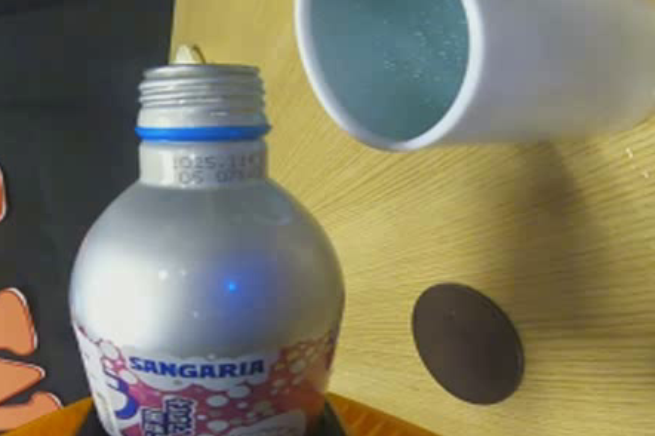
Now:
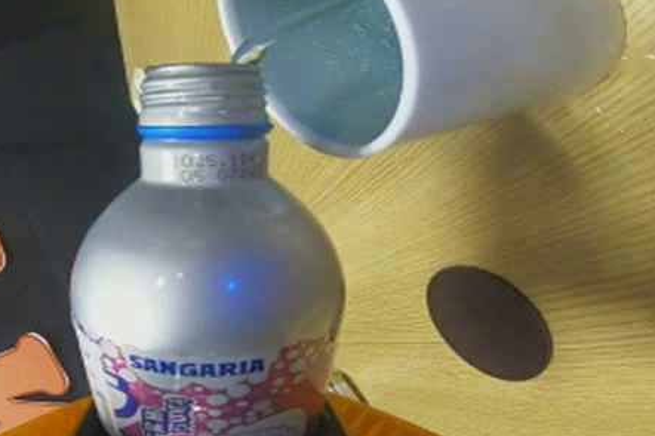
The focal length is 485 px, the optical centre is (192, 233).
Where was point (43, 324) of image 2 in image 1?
[26, 279]
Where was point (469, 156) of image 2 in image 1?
[491, 178]
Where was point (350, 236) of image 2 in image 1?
[355, 239]
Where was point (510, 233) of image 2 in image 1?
[511, 258]
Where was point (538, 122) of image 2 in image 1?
[565, 155]
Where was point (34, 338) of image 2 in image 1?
[13, 294]
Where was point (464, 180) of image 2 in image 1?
[480, 200]
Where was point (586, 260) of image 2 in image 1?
[581, 295]
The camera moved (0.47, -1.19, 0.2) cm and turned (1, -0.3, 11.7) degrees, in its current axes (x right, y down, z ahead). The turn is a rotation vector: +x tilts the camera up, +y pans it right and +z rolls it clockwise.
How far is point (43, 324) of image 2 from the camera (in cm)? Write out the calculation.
Same point in image 1: (26, 279)
Lens distortion: too large to triangulate
Estimated depth ~ 69.7 cm
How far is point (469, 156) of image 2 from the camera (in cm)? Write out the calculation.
Same point in image 1: (491, 178)
Lens distortion: too large to triangulate
Estimated depth ~ 16.8 cm
